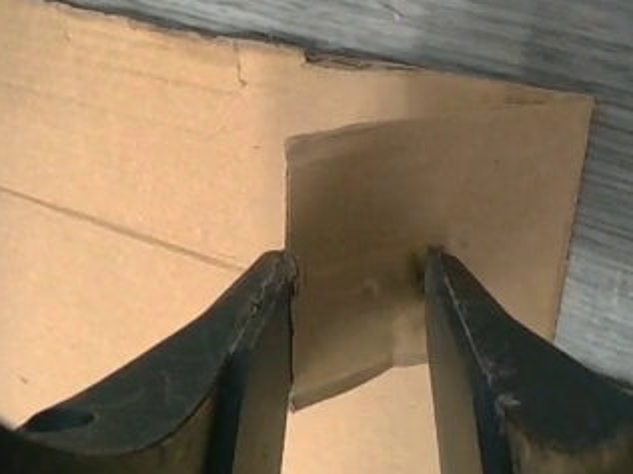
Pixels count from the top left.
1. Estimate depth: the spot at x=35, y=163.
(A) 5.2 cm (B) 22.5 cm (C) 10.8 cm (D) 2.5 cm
(B) 22.5 cm
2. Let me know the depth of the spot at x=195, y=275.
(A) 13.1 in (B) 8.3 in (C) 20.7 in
(B) 8.3 in
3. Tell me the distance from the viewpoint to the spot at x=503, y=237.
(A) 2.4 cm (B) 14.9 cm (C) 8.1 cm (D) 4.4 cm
(B) 14.9 cm
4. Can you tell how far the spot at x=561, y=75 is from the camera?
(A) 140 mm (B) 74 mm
(A) 140 mm
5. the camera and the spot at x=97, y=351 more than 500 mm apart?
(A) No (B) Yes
(A) No
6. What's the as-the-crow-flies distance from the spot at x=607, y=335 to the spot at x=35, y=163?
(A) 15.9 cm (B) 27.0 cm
(A) 15.9 cm
